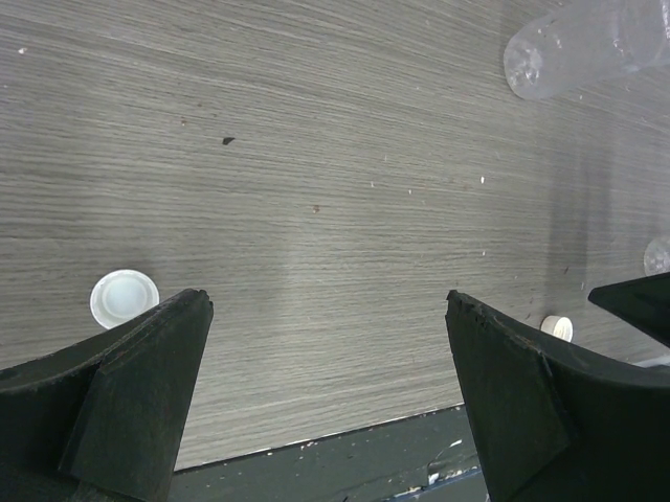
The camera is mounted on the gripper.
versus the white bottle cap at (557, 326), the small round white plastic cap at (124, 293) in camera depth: closer
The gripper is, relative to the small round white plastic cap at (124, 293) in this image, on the right.
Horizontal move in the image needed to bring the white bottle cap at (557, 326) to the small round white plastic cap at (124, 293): left.
